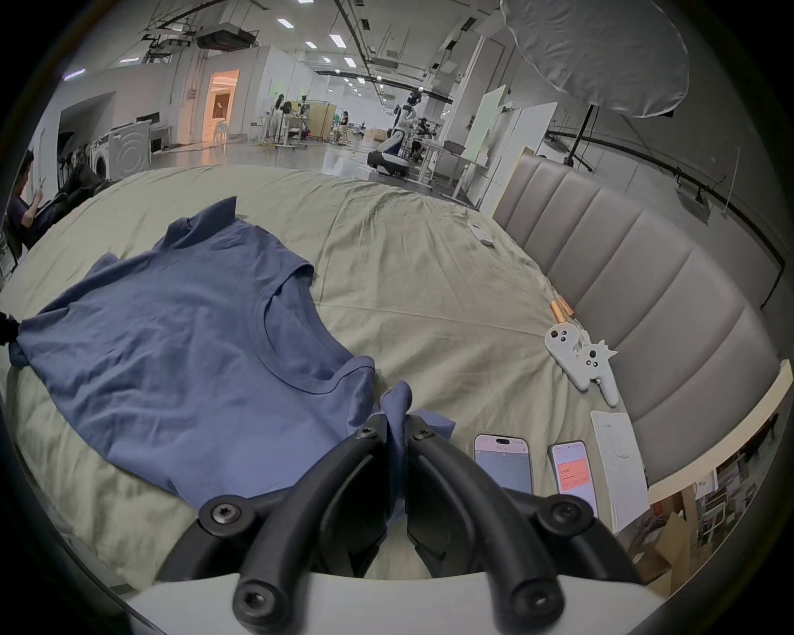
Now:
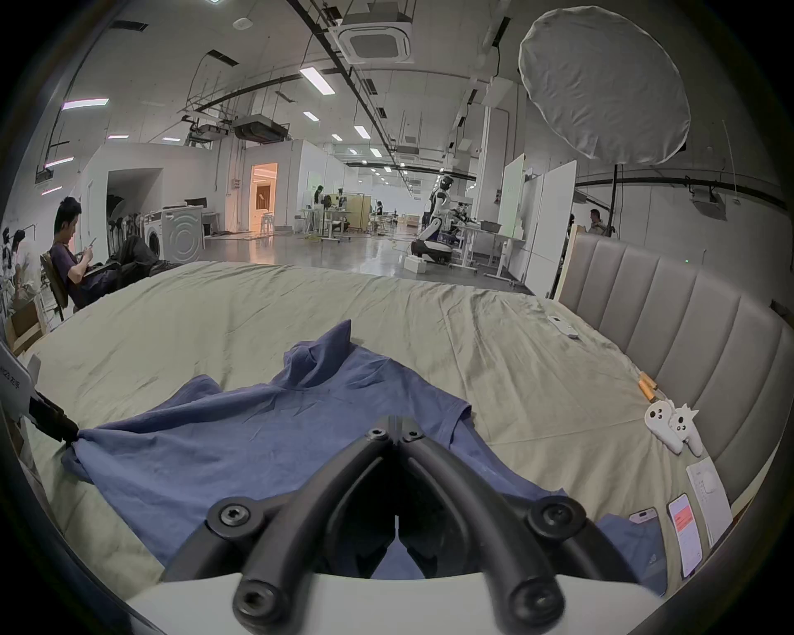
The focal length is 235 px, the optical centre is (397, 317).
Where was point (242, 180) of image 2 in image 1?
[199, 89]
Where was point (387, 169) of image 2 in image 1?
[361, 80]
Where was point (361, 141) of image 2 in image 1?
[336, 50]
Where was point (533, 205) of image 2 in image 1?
[503, 136]
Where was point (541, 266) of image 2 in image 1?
[496, 193]
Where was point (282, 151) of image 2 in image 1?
[247, 57]
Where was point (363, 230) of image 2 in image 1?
[323, 139]
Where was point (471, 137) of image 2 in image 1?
[457, 61]
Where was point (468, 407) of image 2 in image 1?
[306, 266]
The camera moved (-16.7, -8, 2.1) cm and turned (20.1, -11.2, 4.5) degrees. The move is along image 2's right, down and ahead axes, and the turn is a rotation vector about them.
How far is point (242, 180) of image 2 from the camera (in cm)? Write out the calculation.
In image 1: (199, 89)
Lens distortion: too large to triangulate
Depth ≈ 558.1 cm
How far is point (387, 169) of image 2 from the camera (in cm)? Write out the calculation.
In image 1: (361, 80)
Lens distortion: too large to triangulate
Depth ≈ 621.7 cm
